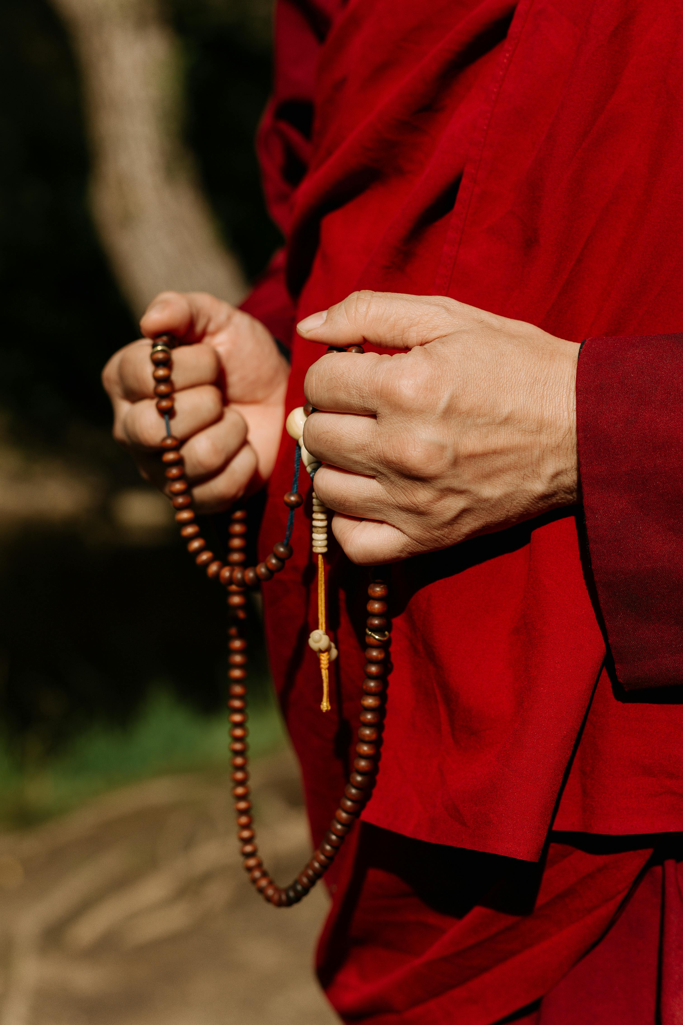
How long is the yellow tassel cord from one end to the other?

5.7cm

